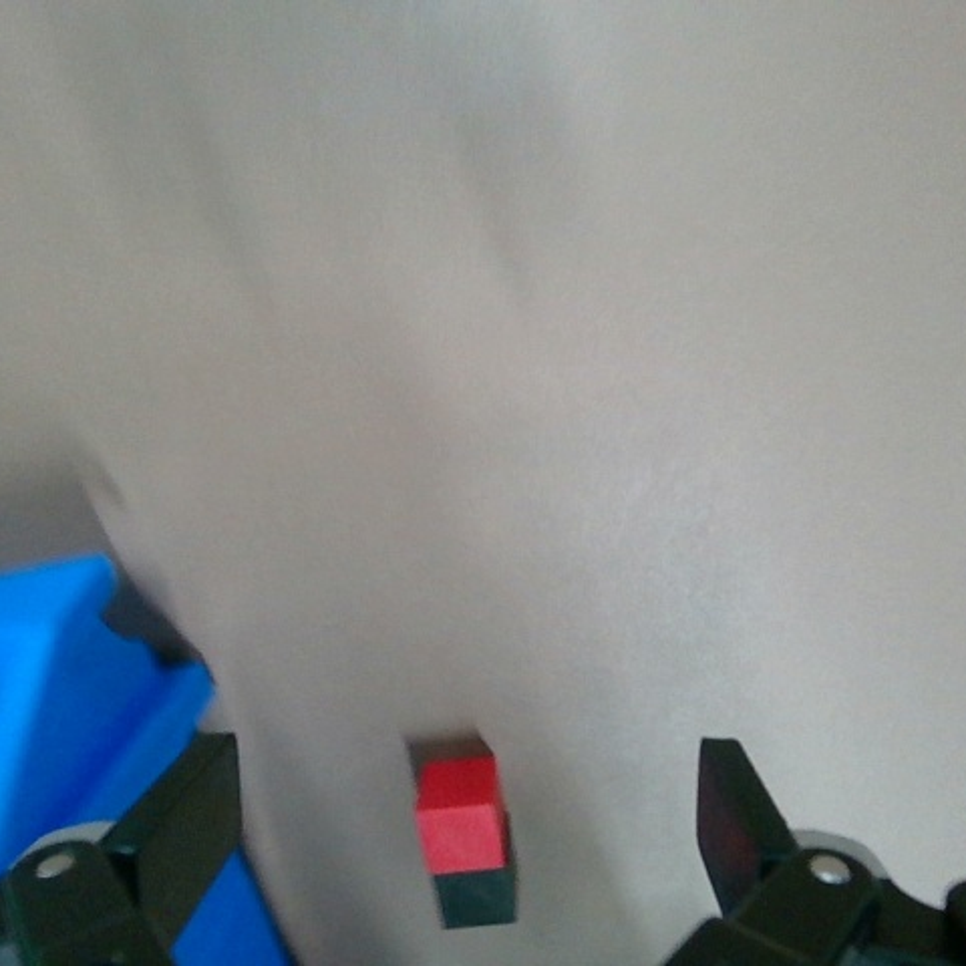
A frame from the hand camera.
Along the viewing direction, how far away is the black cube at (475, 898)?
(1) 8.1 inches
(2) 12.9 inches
(2)
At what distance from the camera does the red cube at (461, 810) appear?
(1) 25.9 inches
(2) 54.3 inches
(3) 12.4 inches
(3)
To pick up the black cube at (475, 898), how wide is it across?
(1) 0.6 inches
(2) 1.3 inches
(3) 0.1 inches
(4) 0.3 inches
(2)
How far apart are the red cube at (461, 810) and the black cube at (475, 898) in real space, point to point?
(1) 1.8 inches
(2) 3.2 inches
(1)
